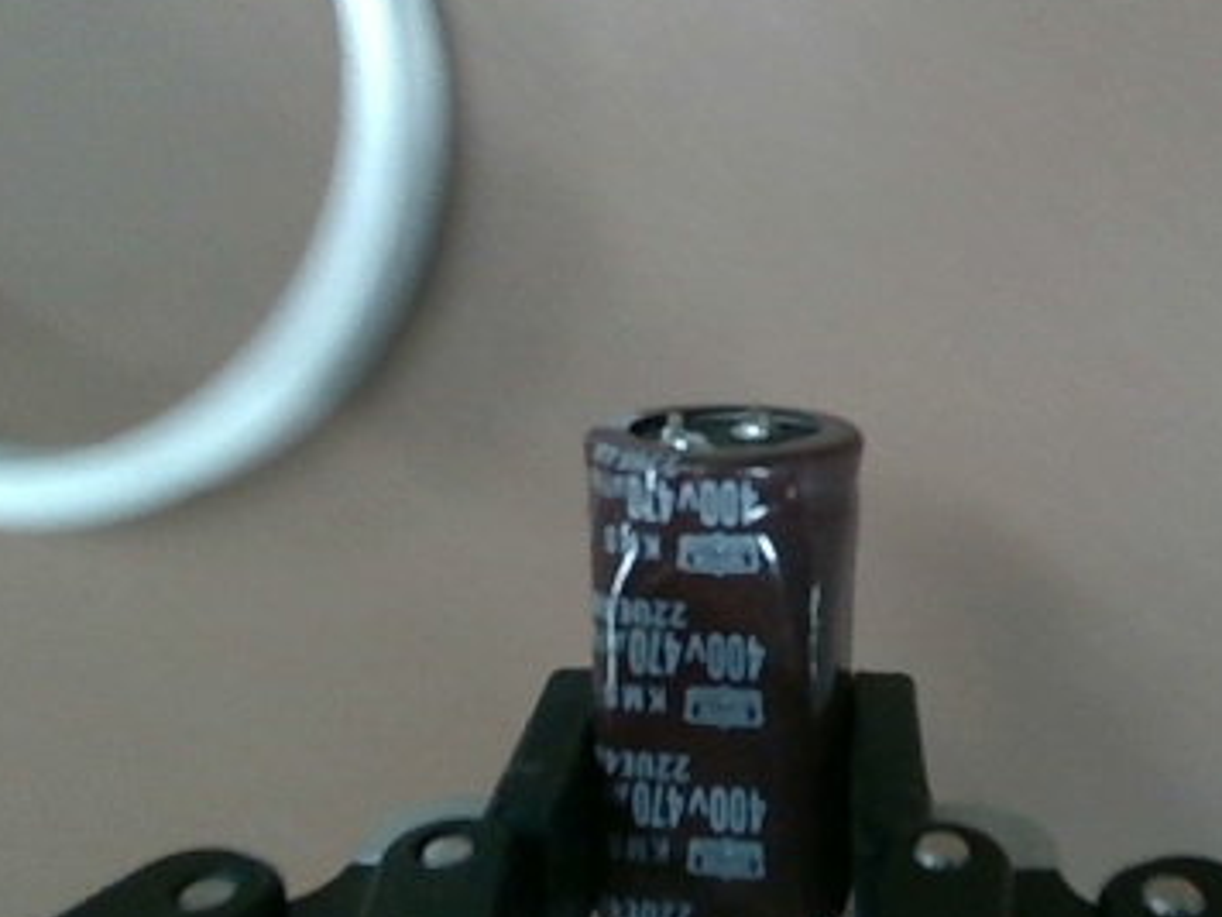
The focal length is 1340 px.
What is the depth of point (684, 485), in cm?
13.3
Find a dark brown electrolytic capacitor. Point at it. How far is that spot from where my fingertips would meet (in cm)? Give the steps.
Where the fingertips would meet: at (727, 796), depth ≈ 16.4 cm
Dark brown electrolytic capacitor: at (719, 499), depth ≈ 13.3 cm
Ahead = object depth - fingertip depth = 13.3 - 16.4 = -3.1 cm
Right of the fingertips ≈ 0.1 cm
Down from the fingertips ≈ -4.2 cm
Straight-line distance = sqrt(ahead^2 + right^2 + down^2) = sqrt((-3.1)^2 + 0.1^2 + (-4.2)^2) = 5.2 cm
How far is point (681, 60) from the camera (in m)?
0.263
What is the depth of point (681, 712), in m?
0.136
